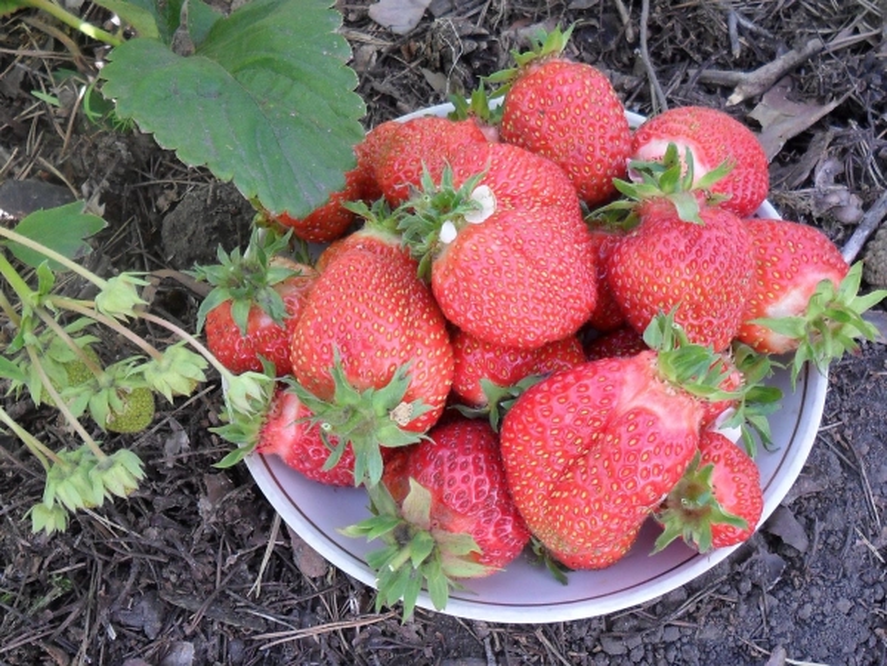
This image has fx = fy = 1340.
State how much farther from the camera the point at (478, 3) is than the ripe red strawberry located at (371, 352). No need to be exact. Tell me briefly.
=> Just about 181 mm.
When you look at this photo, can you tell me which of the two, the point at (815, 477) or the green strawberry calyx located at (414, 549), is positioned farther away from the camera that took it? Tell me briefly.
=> The point at (815, 477) is more distant.
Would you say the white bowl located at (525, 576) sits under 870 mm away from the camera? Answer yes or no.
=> yes
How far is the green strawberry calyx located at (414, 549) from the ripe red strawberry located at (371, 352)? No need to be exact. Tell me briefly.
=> Straight line: 61 mm.
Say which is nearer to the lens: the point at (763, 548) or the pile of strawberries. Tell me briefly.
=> the pile of strawberries
